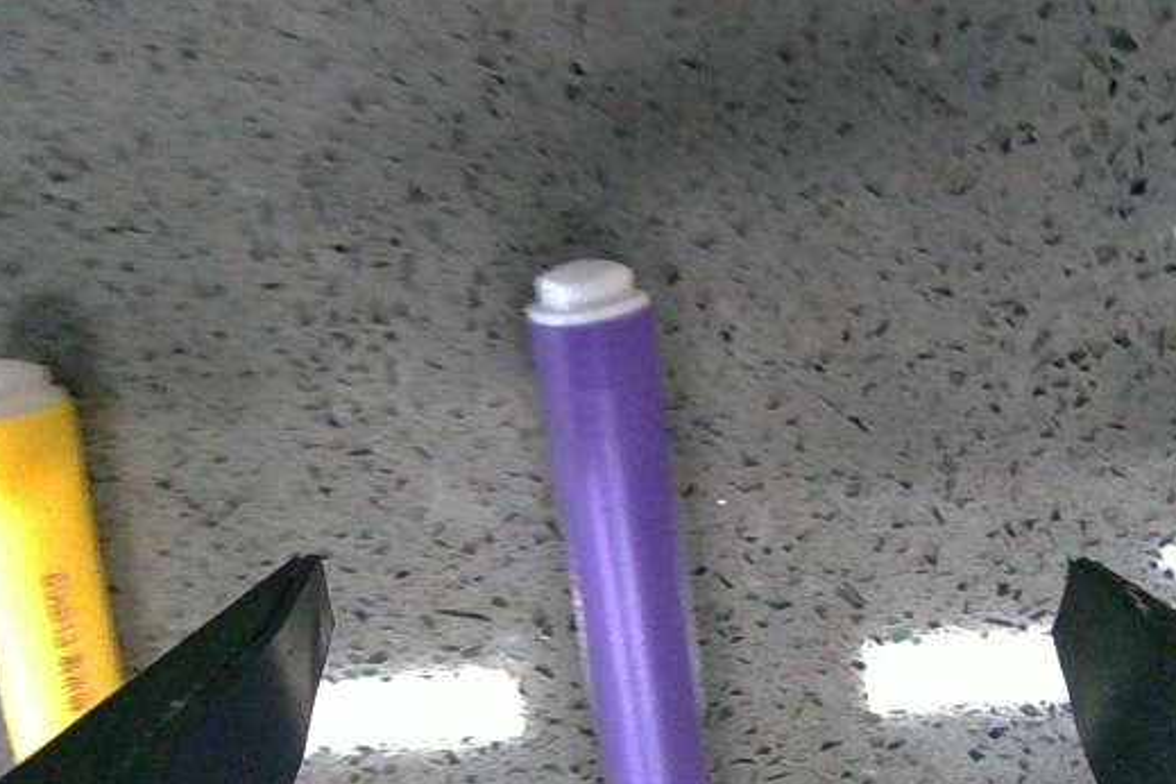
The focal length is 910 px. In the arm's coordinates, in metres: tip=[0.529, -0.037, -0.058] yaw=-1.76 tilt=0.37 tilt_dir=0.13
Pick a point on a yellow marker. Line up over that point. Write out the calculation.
Yellow marker: at (7, 436)
Spot straight below the gripper: (687, 527)
Offset right in the picture ~ -0.094 m
Offset up in the picture ~ 0.011 m
Picture right, in the arm's axes = (cos(yaw), sin(yaw)) = (cos(-1.76), sin(-1.76)) = (-0.188, -0.982)
Picture up, in the arm's axes = (-sin(yaw), cos(yaw)) = (0.982, -0.188)
Move = offset right * picture right + offset up * picture up = -0.094 * (-0.188, -0.982) + 0.011 * (0.982, -0.188) = (0.028, 0.090) m
Goal = tip + move = (0.529, -0.037) + (0.028, 0.090) = (0.557, 0.053) m
Distance to move = sqrt(0.028**2 + 0.090**2) = 0.094 m
Lined up before the move (within 0.02 m)? 0.094 >= 0.02, so no
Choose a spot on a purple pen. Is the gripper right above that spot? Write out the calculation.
Purple pen: at (592, 325)
Spot straight below the gripper: (687, 527)
Offset right in the picture ~ -0.014 m
Offset up in the picture ~ 0.029 m
Picture right, in the arm's axes = (cos(yaw), sin(yaw)) = (cos(-1.76), sin(-1.76)) = (-0.188, -0.982)
Picture up, in the arm's axes = (-sin(yaw), cos(yaw)) = (0.982, -0.188)
Move = offset right * picture right + offset up * picture up = -0.014 * (-0.188, -0.982) + 0.029 * (0.982, -0.188) = (0.031, 0.008) m
Goal = tip + move = (0.529, -0.037) + (0.031, 0.008) = (0.560, -0.029) m
Distance to move = sqrt(0.031**2 + 0.008**2) = 0.032 m
Lined up (within 0.02 m)? 0.032 >= 0.02, so no
